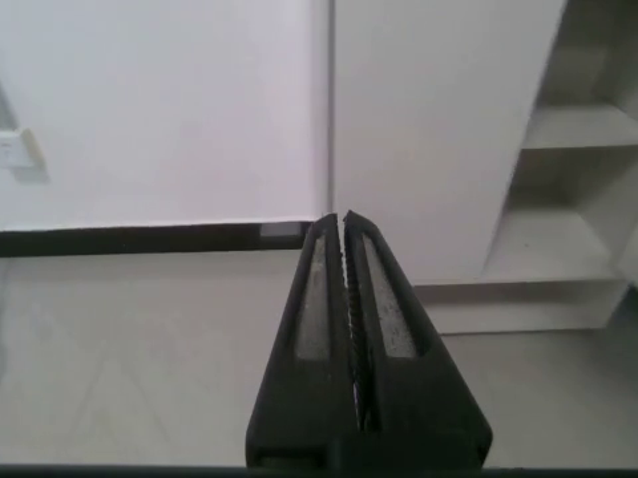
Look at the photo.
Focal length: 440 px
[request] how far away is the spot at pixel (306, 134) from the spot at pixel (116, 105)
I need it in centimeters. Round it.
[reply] roughly 29 centimeters
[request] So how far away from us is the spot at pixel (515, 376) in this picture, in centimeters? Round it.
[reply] roughly 64 centimeters
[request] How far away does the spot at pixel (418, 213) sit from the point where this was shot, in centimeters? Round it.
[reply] roughly 53 centimeters
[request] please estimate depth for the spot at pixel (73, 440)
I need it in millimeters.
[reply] roughly 555 millimeters
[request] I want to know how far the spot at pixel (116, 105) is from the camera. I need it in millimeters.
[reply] roughly 646 millimeters
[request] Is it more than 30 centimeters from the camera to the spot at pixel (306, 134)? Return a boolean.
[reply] true
